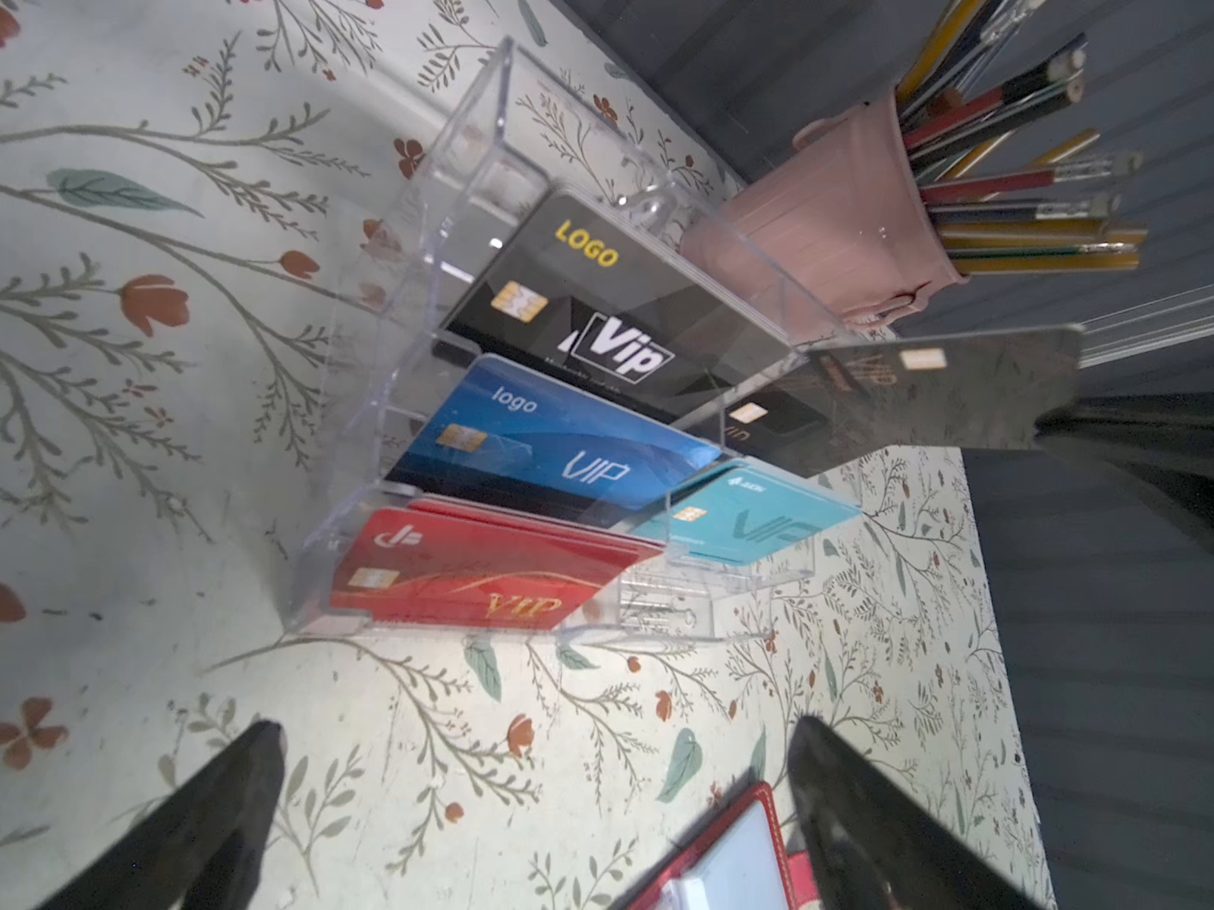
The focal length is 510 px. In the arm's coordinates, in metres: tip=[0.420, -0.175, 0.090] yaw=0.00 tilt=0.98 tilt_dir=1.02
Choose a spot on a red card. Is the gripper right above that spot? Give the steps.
Red card: pixel (428, 566)
Spot straight below the gripper: (373, 711)
Gap right in the picture ~ -0.004 m
Gap up in the picture ~ 0.035 m
Picture right, in the arm's axes = (cos(yaw), sin(yaw)) = (cos(0.00), sin(0.00)) = (1.000, 0.000)
Picture up, in the arm's axes = (-sin(yaw), cos(yaw)) = (0.000, 1.000)
Move = gap right * picture right + gap up * picture up = -0.004 * (1.000, 0.000) + 0.035 * (0.000, 1.000) = (-0.004, 0.035) m
Target = tip + move = (0.420, -0.175) + (-0.004, 0.035) = (0.416, -0.140) m
Distance to move = sqrt((-0.004)**2 + 0.035**2) = 0.035 m
Lined up (within 0.02 m)? 0.035 >= 0.02, so no
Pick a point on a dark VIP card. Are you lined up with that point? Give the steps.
Dark VIP card: pixel (580, 305)
Spot straight below the gripper: (373, 711)
Gap right in the picture ~ 0.009 m
Gap up in the picture ~ 0.088 m
Picture right, in the arm's axes = (cos(yaw), sin(yaw)) = (cos(0.00), sin(0.00)) = (1.000, 0.000)
Picture up, in the arm's axes = (-sin(yaw), cos(yaw)) = (0.000, 1.000)
Move = gap right * picture right + gap up * picture up = 0.009 * (1.000, 0.000) + 0.088 * (0.000, 1.000) = (0.009, 0.088) m
Target = tip + move = (0.420, -0.175) + (0.009, 0.088) = (0.429, -0.087) m
Distance to move = sqrt(0.009**2 + 0.088**2) = 0.088 m
Lined up (within 0.02 m)? 0.088 >= 0.02, so no
